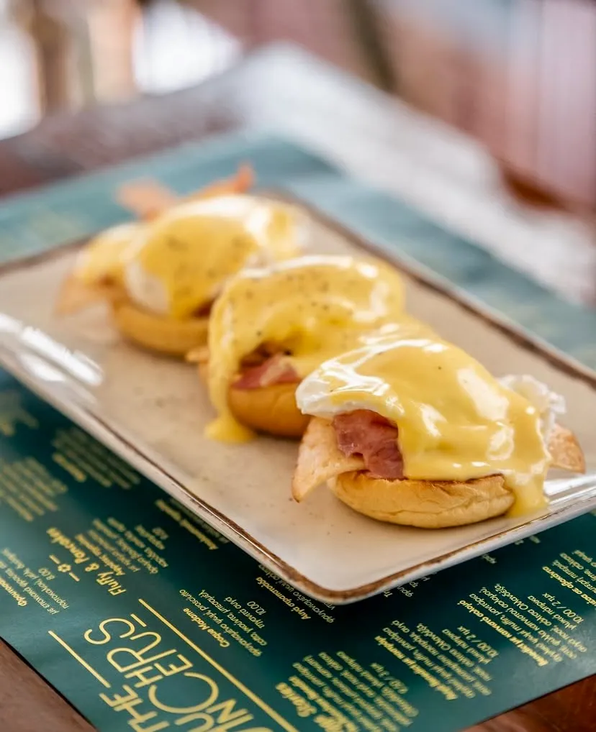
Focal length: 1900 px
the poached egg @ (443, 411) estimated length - 9.4cm
